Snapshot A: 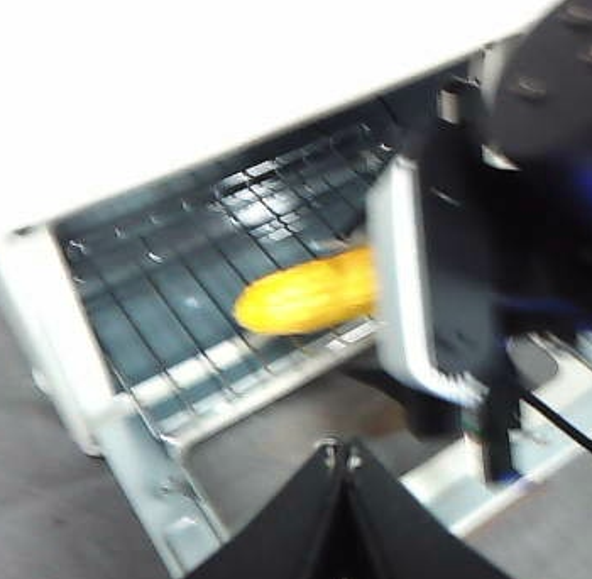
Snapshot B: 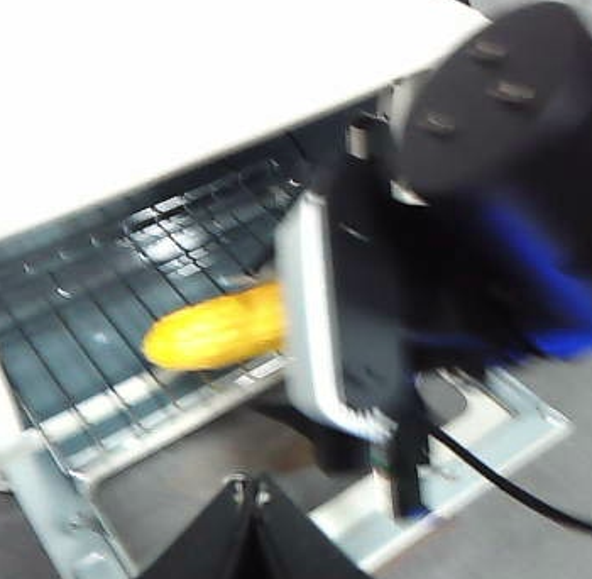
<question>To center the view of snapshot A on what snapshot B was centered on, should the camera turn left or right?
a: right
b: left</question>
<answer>a</answer>
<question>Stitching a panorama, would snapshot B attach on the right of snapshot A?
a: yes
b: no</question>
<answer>a</answer>
